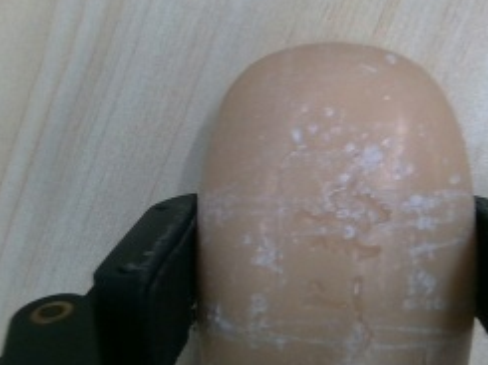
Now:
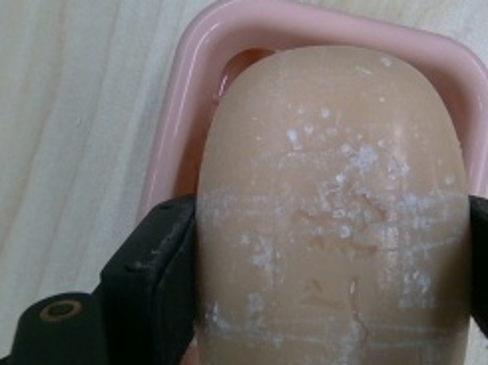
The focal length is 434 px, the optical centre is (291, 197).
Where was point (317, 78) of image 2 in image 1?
moved
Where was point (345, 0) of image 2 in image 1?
out of view
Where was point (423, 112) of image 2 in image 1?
moved
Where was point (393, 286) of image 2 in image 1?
moved
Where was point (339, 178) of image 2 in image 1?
moved
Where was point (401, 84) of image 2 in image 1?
moved
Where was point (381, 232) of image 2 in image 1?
moved
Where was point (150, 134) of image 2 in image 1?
out of view
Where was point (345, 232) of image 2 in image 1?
moved
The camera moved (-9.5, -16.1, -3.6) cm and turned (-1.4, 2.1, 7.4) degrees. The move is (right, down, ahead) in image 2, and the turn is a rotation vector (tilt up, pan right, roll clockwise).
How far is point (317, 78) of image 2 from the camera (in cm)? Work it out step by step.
Match in image 1: it moved, so can't triangulate
Depth by eye ≈ 7.9 cm
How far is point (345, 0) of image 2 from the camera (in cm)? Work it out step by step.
Match in image 1: out of view, so can't triangulate
Depth by eye ≈ 14.1 cm
